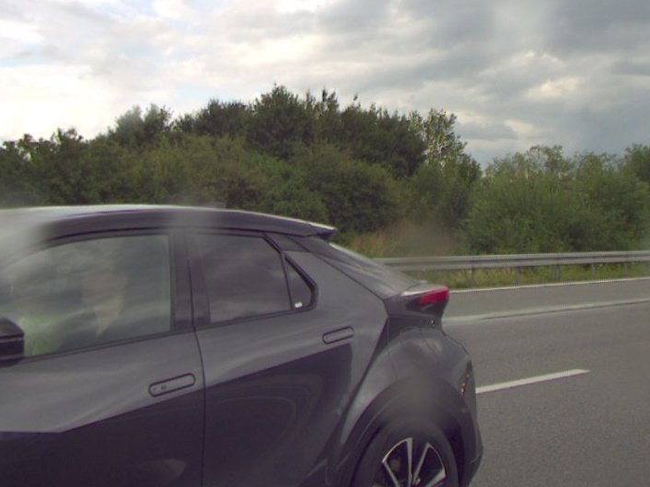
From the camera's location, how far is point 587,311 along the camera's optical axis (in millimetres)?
15887

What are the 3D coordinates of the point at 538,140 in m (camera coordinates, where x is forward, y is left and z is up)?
(55.26, -12.31, 5.81)

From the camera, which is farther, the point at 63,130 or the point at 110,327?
the point at 63,130

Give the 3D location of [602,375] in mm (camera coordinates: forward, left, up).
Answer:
(9306, -2665, -1233)

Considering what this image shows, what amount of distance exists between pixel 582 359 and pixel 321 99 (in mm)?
59294

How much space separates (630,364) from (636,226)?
85.1ft

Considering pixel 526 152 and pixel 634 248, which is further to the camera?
pixel 526 152

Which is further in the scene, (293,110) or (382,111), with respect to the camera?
(382,111)

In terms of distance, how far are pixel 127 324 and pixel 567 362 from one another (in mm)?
6899

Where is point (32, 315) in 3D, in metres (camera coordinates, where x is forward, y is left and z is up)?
(4.33, 1.42, -0.34)

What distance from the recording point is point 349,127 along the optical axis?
67115 mm

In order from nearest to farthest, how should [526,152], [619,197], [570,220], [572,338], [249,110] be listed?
[572,338]
[570,220]
[619,197]
[526,152]
[249,110]

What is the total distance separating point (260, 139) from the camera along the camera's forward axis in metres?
64.6

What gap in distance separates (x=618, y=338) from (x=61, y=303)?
30.8 ft

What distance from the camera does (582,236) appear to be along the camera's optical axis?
3358 centimetres

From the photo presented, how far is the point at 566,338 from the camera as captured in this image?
12.2 metres

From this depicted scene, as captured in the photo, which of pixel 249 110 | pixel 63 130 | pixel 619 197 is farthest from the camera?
pixel 249 110

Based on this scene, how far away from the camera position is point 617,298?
1868 centimetres

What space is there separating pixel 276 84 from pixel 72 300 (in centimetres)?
6324

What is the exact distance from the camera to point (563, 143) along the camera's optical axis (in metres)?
54.1

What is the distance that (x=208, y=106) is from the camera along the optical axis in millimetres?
74009

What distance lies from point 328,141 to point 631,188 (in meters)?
25.2

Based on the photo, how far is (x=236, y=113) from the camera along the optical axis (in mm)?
73435
